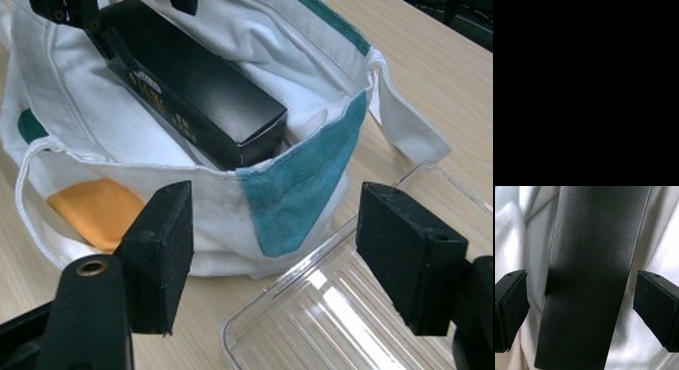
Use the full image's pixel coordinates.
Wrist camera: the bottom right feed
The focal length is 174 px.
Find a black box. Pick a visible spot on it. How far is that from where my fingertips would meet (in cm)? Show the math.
Where the fingertips would meet: at (585, 285), depth ≈ 11.2 cm
Black box: at (592, 246), depth ≈ 10.2 cm
Forward = object depth - fingertip depth = 10.2 - 11.2 = -1.0 cm
Right of the fingertips ≈ 0.3 cm
Down from the fingertips ≈ -2.3 cm
Total distance = √(forward² + right² + down²) = √((-1.0)² + 0.3² + (-2.3)²) = 2.5 cm
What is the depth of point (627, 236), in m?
0.098
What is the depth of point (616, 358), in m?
0.167
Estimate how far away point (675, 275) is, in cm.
12.3
